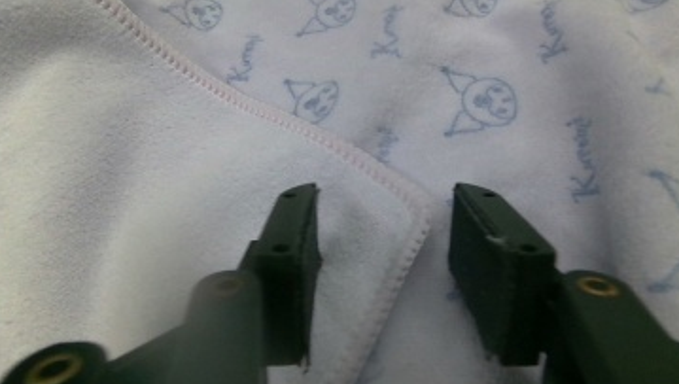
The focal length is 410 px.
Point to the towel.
<562, 80>
